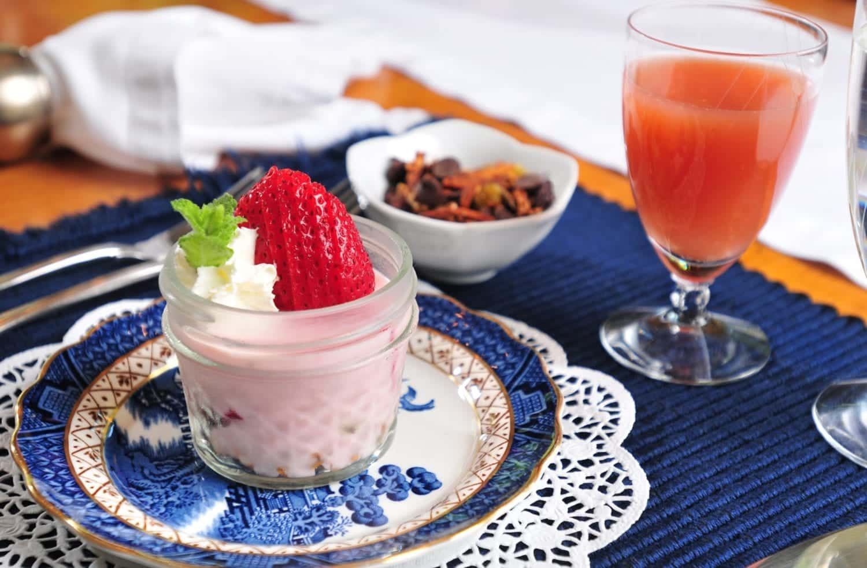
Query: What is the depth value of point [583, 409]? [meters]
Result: 0.434 meters
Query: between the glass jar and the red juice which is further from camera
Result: the red juice
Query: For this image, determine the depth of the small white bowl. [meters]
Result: 0.494 meters
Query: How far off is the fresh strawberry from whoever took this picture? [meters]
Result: 0.387 meters
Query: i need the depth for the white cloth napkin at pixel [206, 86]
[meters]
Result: 0.656 meters
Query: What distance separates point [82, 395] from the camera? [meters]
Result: 0.413 meters
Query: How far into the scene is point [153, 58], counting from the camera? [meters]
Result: 0.631 meters
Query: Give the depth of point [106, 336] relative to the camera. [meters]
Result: 0.440 meters
